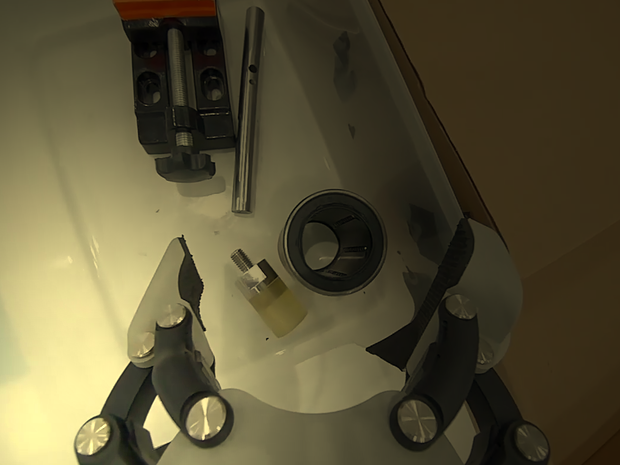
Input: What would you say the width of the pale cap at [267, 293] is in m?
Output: The span of the pale cap at [267, 293] from edge to edge is 0.023 metres.
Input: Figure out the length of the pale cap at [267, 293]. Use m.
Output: The overall length of the pale cap at [267, 293] works out to 0.060 metres.
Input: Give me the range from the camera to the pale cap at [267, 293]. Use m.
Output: In camera coordinates, the pale cap at [267, 293] has a depth of 0.173 metres.
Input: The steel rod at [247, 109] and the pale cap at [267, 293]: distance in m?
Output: Measured point to point, the steel rod at [247, 109] and the pale cap at [267, 293] are 0.124 metres apart.
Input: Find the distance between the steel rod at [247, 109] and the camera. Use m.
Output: The camera is separated from the steel rod at [247, 109] by 0.195 metres.
